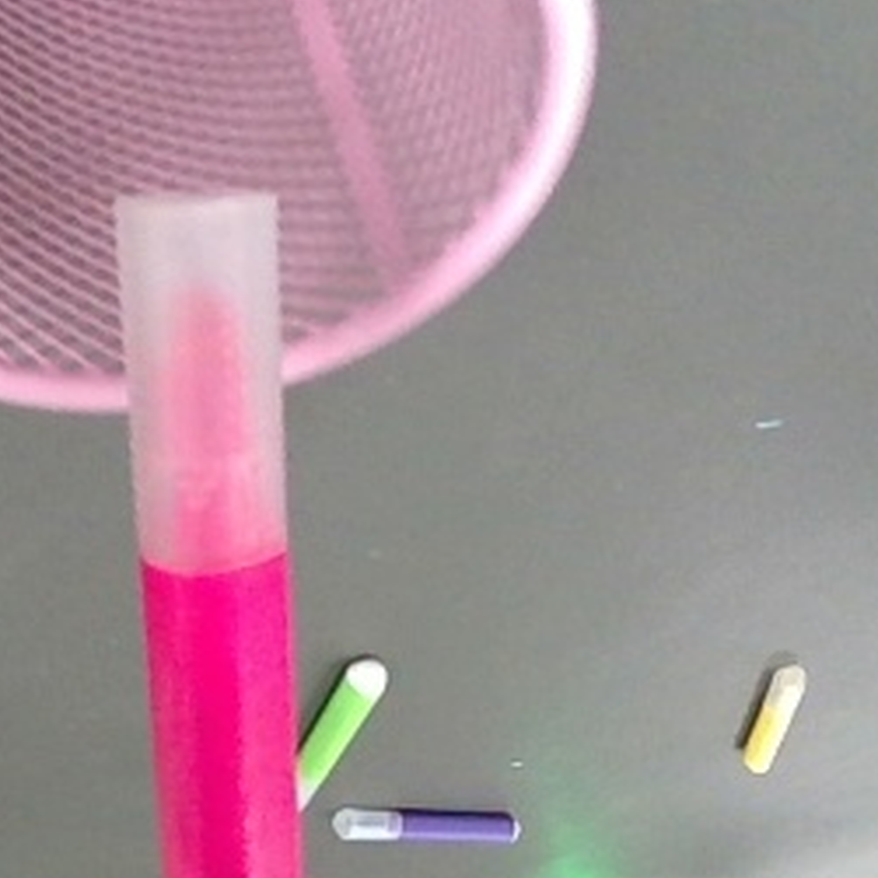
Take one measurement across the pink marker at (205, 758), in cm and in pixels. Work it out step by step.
True span ≈ 1.4 cm
Edge pixels: (155, 761), (295, 755)
Span in pixels = √((295 − 155)² + (761 − 755)²) = 140 px
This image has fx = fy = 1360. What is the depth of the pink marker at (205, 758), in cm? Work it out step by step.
Depth = focal length × true span / span in pixels = 1360 × 1.4 / 140 = 13.6 cm
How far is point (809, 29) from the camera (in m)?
0.280
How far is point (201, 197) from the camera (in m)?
0.114
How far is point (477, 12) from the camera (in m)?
0.156
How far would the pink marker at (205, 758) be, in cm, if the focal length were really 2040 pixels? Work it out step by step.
Depth = focal length × true span / span in pixels = 2040 × 1.4 / 140 = 20.4 cm
